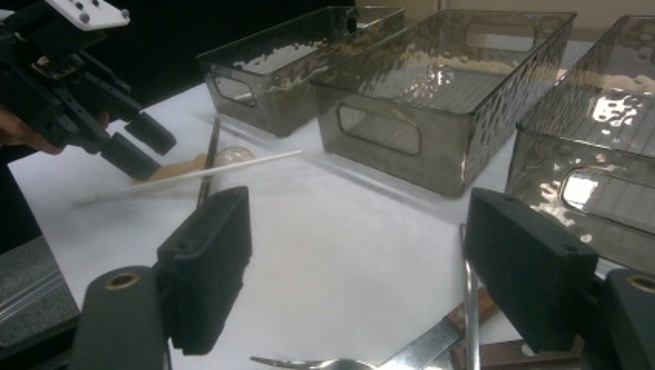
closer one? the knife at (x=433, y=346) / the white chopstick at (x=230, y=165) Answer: the knife
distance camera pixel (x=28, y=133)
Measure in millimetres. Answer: about 247 mm
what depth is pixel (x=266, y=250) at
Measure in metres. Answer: about 0.257 m
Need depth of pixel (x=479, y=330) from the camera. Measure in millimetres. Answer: about 187 mm
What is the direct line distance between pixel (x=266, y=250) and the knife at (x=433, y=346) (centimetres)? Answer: about 13.5 cm
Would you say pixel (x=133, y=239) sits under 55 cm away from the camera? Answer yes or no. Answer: yes
